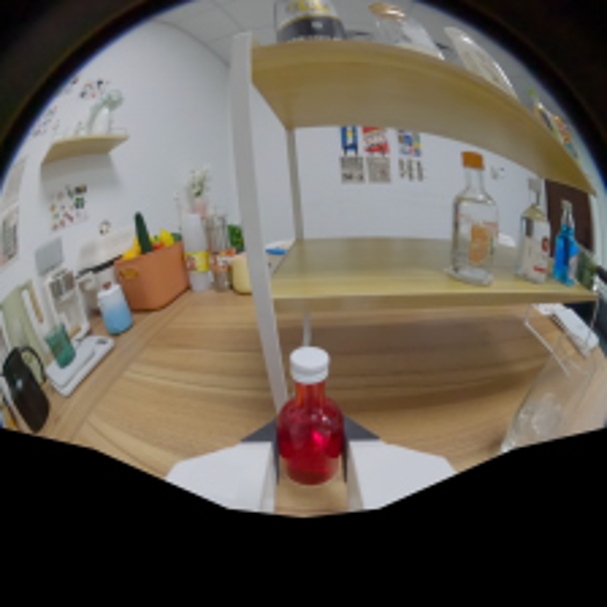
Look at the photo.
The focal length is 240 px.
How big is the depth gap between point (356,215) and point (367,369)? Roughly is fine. approximately 1491 millimeters
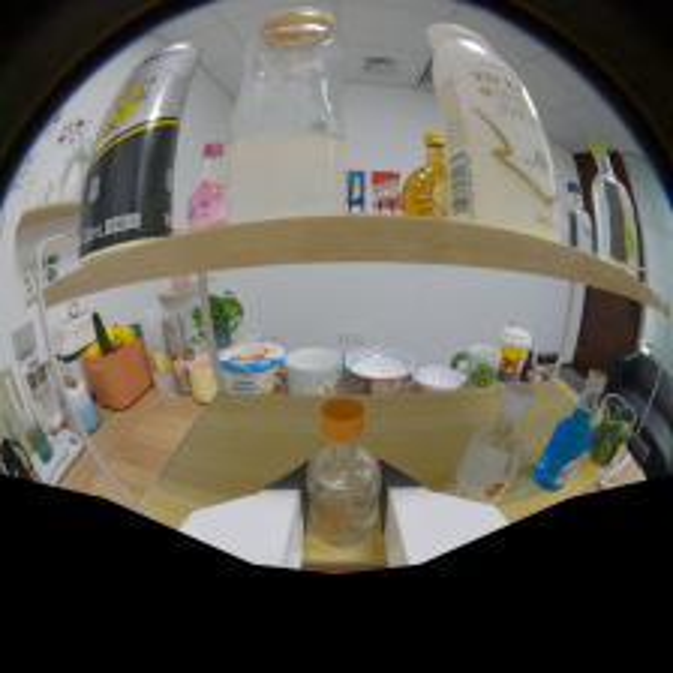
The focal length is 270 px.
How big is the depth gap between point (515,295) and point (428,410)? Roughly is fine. approximately 1595 millimeters
